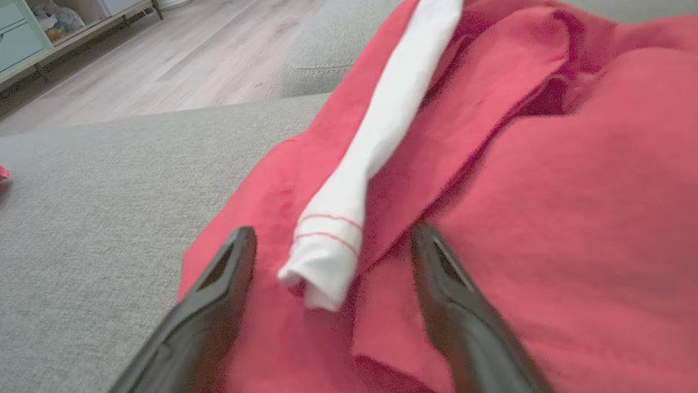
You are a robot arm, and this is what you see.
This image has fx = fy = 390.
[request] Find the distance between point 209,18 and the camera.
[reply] 92.8 in
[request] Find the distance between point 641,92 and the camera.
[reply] 3.9 in
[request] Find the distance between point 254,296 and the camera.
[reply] 3.7 in
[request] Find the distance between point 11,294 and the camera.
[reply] 6.6 in
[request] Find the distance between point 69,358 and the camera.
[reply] 5.3 in
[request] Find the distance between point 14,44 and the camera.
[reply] 67.0 in
